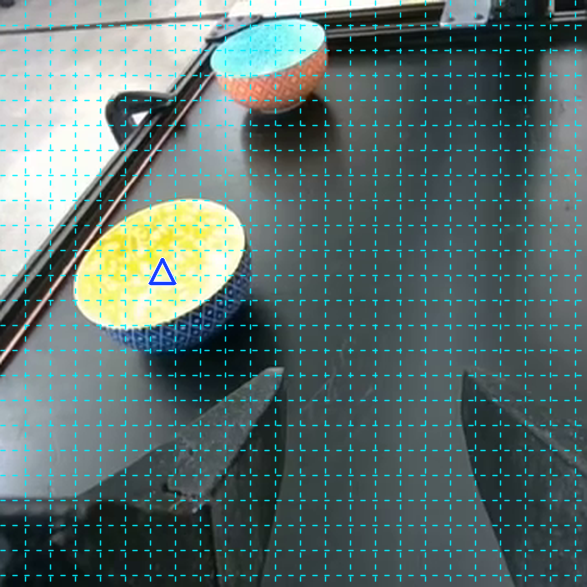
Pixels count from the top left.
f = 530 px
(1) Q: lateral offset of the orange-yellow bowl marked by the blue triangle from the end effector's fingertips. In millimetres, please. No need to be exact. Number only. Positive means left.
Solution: 139
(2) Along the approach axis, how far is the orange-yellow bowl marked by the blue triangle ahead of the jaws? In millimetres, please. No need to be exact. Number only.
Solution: 295
